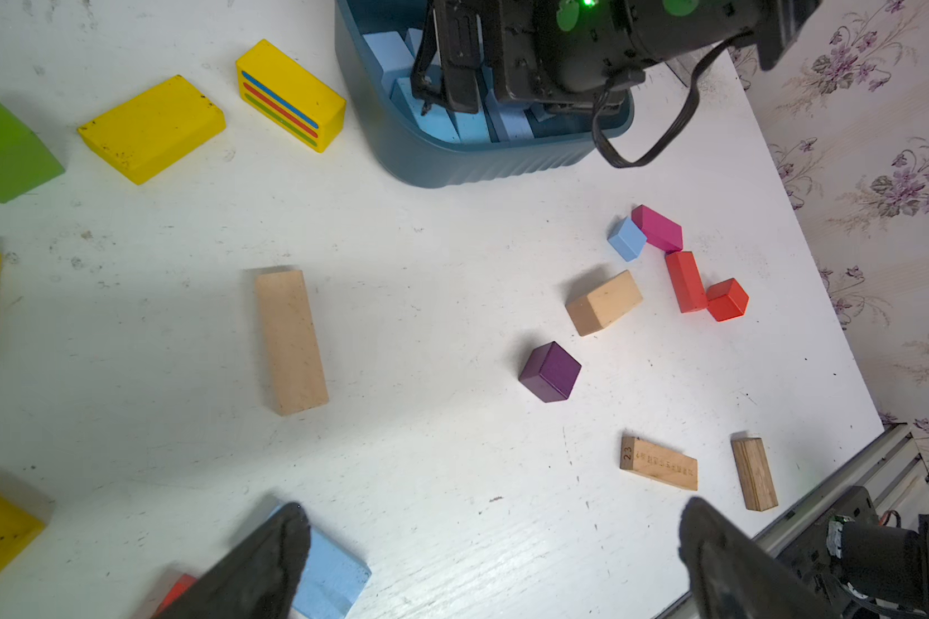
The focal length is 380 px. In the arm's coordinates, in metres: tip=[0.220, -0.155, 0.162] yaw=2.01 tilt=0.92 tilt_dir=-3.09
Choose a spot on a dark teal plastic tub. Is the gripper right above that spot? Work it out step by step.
Dark teal plastic tub: at (378, 3)
Where the gripper would land: (382, 485)
Offset right in the picture ≈ -0.042 m
Offset up in the picture ≈ 0.313 m
Picture right, in the arm's axes = (cos(yaw), sin(yaw)) = (cos(2.01), sin(2.01)) = (-0.425, 0.905)
Picture up, in the arm's axes = (-sin(yaw), cos(yaw)) = (-0.905, -0.425)
Move = offset right × picture right + offset up × picture up = -0.042 × (-0.425, 0.905) + 0.313 × (-0.905, -0.425) = (-0.265, -0.171) m
Goal = tip + move = (0.220, -0.155) + (-0.265, -0.171) = (-0.045, -0.326) m
Distance to move = √((-0.265)² + (-0.171)²) = 0.315 m
Lined up (within 0.02 m)? 0.315 ≥ 0.02, so no
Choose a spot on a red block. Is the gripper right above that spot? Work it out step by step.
Red block: at (683, 268)
Where the gripper would land: (382, 485)
Offset right in the picture ≈ 0.288 m
Offset up in the picture ≈ 0.187 m
Picture right, in the arm's axes = (cos(yaw), sin(yaw)) = (cos(2.01), sin(2.01)) = (-0.425, 0.905)
Picture up, in the arm's axes = (-sin(yaw), cos(yaw)) = (-0.905, -0.425)
Move = offset right × picture right + offset up × picture up = 0.288 × (-0.425, 0.905) + 0.187 × (-0.905, -0.425) = (-0.292, 0.181) m
Goal = tip + move = (0.220, -0.155) + (-0.292, 0.181) = (-0.072, 0.026) m
Distance to move = √((-0.292)² + 0.181²) = 0.344 m
Lined up (within 0.02 m)? 0.344 ≥ 0.02, so no
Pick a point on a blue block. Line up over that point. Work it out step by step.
Blue block: at (627, 238)
Where the gripper would land: (382, 485)
Offset right in the picture ≈ 0.211 m
Offset up in the picture ≈ 0.202 m
Picture right, in the arm's axes = (cos(yaw), sin(yaw)) = (cos(2.01), sin(2.01)) = (-0.425, 0.905)
Picture up, in the arm's axes = (-sin(yaw), cos(yaw)) = (-0.905, -0.425)
Move = offset right × picture right + offset up × picture up = 0.211 × (-0.425, 0.905) + 0.202 × (-0.905, -0.425) = (-0.272, 0.105) m
Goal = tip + move = (0.220, -0.155) + (-0.272, 0.105) = (-0.052, -0.050) m
Distance to move = √((-0.272)² + 0.105²) = 0.292 m
Already lined up (within 0.02 m)? 0.292 ≥ 0.02, so no
